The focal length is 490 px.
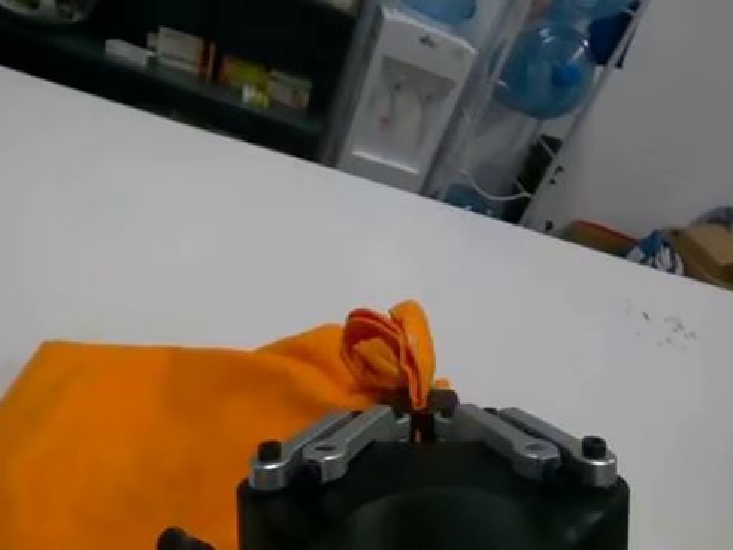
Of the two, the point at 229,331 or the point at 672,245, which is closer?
the point at 229,331

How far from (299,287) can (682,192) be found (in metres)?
2.230

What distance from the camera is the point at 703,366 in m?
0.555

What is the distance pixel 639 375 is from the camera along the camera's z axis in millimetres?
494

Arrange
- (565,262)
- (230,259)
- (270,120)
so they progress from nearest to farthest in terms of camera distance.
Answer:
1. (230,259)
2. (565,262)
3. (270,120)

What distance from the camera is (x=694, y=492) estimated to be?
1.262ft

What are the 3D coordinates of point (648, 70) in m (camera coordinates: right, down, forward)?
(1.063, -0.766, 1.805)

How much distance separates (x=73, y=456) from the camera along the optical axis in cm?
23.9

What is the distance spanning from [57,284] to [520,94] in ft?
4.851

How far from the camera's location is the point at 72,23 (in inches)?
62.11

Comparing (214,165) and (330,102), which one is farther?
(330,102)

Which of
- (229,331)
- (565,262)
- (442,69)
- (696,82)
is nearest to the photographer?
(229,331)

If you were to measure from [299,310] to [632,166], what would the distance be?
2056mm

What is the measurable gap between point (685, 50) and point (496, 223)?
1.659 m

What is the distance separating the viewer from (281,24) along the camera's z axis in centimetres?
172.3

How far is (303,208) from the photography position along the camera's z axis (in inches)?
21.28

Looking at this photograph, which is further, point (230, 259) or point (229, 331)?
point (230, 259)

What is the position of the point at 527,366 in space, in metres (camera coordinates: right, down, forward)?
(0.149, 0.085, 0.446)

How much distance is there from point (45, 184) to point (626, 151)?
2102mm

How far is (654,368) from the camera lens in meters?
0.517

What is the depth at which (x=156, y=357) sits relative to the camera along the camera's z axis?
0.293 metres

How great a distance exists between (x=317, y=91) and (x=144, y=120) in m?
1.321

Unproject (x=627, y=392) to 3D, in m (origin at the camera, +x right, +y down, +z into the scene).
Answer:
(0.255, 0.114, 0.465)
